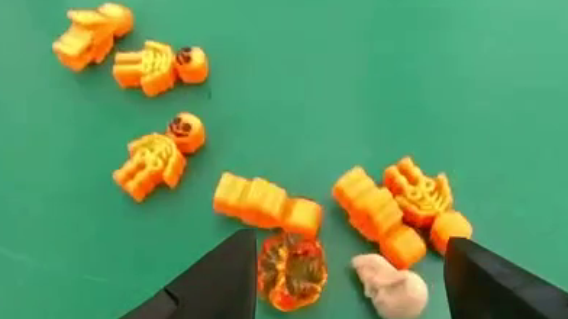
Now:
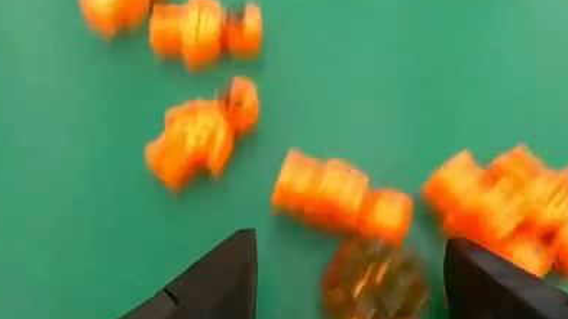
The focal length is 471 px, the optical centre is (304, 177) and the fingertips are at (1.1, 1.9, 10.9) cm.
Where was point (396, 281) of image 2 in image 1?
[308, 266]
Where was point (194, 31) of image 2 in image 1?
[150, 73]
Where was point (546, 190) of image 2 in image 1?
[423, 192]
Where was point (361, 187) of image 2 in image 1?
[280, 197]
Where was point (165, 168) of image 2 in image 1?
[130, 188]
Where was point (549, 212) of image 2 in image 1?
[425, 209]
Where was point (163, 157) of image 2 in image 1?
[127, 179]
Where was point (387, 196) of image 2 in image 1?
[300, 202]
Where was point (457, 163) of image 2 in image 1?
[352, 175]
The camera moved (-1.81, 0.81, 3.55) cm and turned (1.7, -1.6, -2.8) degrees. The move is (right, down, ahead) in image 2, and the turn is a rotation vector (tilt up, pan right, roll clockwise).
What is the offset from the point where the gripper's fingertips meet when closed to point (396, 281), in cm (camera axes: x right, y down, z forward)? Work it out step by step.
In image 1: (308, 266)
Lens distortion: small
With the camera's turn undone = (308, 266) rotated by (-1.7, 1.6, 2.8) degrees = (316, 281)
Shift in x = 316 - 396 = -80 px
Pixels from centre = 316 - 304 = 12 px
Depth = (focal length * move right - pixels from centre * move ahead) / shift = (471 * (-1.81) - 12 * 3.55) / (-80) = (-852.51 - 42.6) / (-80) = -895.11 / (-80) = 11.2 cm
Right of the camera = (x - centre x) * depth / focal length = (396 - 304) * 11.2 / 471 = 2.2 cm
Down from the camera = (y - centre y) * depth / focal length = (281 - 177) * 11.2 / 471 = 2.5 cm
Offset = (right, down, depth) - fingertips = (2.2, 2.5, 11.2) - (1.1, 1.9, 10.9) = (1.1, 0.6, 0.3) cm
Between the fingers? yes
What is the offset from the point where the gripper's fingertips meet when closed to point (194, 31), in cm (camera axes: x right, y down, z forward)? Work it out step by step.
In image 1: (150, 73)
Lens distortion: small
With the camera's turn undone = (150, 73) rotated by (-1.7, 1.6, 2.8) degrees = (170, 81)
Shift in y = 81 - 31 = 50 px
Pixels from centre = 81 - 177 = -96 px
Depth = (focal length * move down - pixels from centre * move ahead) / shift = (471 * 0.81 - (-96) * 3.55) / 50 = (381.51 - (-340.8)) / 50 = 722.31 / 50 = 14.4 cm
Right of the camera = (x - centre x) * depth / focal length = (194 - 304) * 14.4 / 471 = -3.4 cm
Down from the camera = (y - centre y) * depth / focal length = (31 - 177) * 14.4 / 471 = -4.5 cm
Offset = (right, down, depth) - fingertips = (-3.4, -4.5, 14.4) - (1.1, 1.9, 10.9) = (-4.5, -6.4, 3.5) cm
Between the fingers? no
